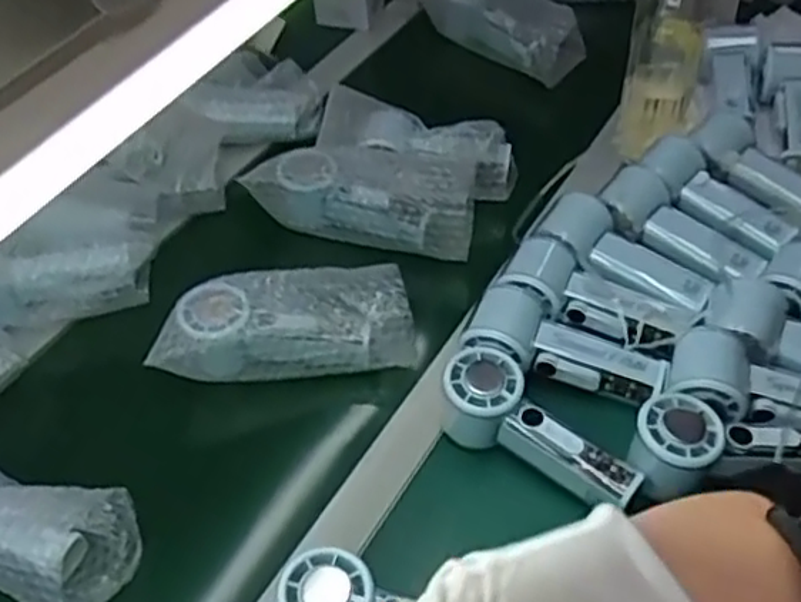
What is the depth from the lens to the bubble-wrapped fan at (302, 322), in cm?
67.3
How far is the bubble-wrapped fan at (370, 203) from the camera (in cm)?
78.4
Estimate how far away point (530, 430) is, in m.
0.572
